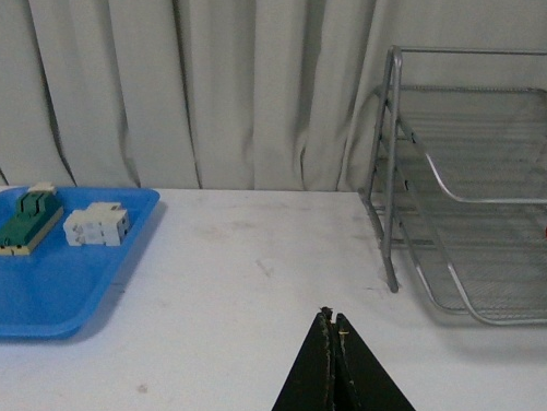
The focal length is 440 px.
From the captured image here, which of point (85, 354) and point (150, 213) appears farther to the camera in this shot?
point (150, 213)

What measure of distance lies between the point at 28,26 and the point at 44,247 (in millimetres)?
306

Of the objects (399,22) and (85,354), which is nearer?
(85,354)

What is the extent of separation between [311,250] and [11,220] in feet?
1.37

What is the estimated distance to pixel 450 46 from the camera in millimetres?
606

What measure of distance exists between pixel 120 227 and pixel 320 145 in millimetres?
322

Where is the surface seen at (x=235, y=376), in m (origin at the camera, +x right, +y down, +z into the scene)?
(-0.036, 0.161, 0.406)

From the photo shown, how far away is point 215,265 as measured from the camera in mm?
566

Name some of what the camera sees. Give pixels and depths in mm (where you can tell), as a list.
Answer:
- green block (28,221): 603 mm
- tray (1,308)

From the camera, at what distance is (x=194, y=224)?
65.8 cm

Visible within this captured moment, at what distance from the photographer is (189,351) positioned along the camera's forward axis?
1.424 ft

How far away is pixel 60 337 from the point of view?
436mm

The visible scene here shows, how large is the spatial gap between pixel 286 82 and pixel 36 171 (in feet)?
1.45

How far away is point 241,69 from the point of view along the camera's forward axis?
24.94 inches

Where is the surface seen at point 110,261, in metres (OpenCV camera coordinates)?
(-0.211, 0.073, 0.568)

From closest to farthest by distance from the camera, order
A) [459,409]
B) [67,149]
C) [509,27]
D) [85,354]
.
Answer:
[459,409], [85,354], [509,27], [67,149]

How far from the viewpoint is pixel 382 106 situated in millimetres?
620

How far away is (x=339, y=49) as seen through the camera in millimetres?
606
